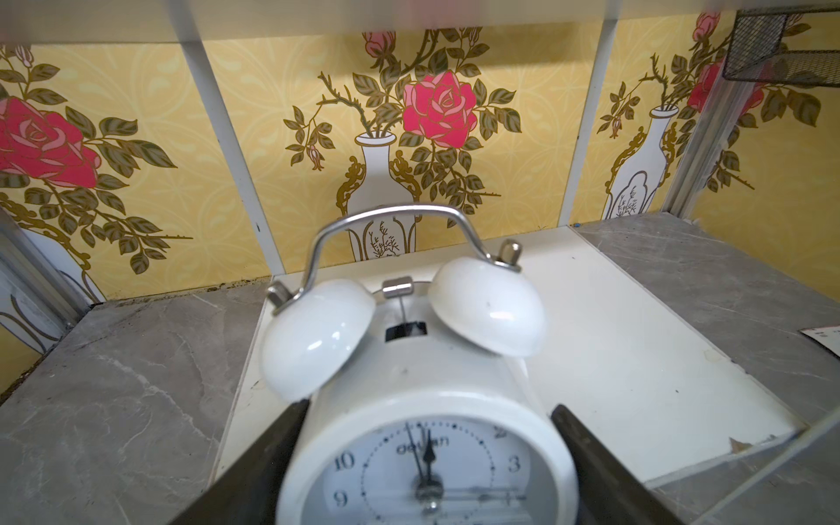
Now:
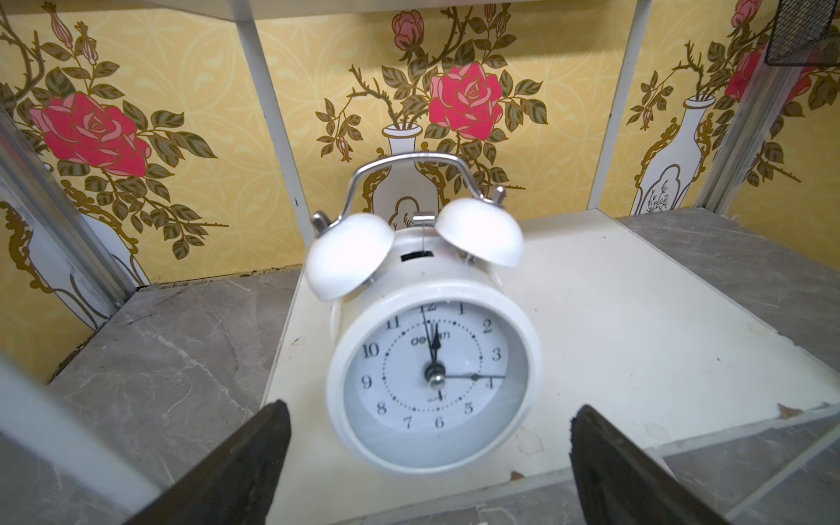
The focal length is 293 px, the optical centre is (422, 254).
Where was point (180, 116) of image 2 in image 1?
[133, 123]
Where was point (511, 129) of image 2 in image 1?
[485, 137]
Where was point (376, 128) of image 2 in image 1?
[348, 137]
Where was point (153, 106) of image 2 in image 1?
[101, 112]
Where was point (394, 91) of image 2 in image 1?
[366, 98]
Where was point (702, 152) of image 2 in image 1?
[667, 159]
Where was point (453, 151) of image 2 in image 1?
[428, 159]
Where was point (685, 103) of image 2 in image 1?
[651, 113]
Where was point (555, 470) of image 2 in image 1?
out of view
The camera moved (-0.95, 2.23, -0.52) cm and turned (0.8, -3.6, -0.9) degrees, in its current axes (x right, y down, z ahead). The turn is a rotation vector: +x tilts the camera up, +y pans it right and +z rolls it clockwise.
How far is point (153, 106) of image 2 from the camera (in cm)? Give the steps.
Match in image 1: (101, 112)
Lens distortion: small, but non-square pixels can throw off triangulation
Depth ≈ 41.6 cm
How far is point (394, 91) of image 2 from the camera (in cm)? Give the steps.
Match in image 1: (366, 98)
Lens distortion: small, but non-square pixels can throw off triangulation
Depth ≈ 45.7 cm
